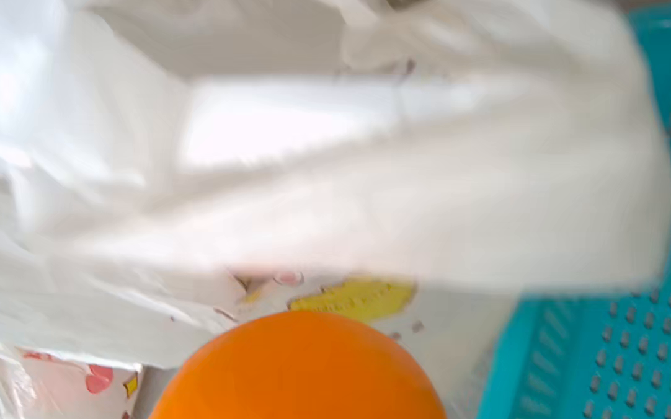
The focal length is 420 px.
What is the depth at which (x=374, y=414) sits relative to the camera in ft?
0.200

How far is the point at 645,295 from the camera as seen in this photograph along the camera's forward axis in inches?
11.13

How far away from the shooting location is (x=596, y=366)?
0.911 feet

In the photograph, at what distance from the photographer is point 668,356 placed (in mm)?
270

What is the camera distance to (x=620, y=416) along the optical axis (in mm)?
267
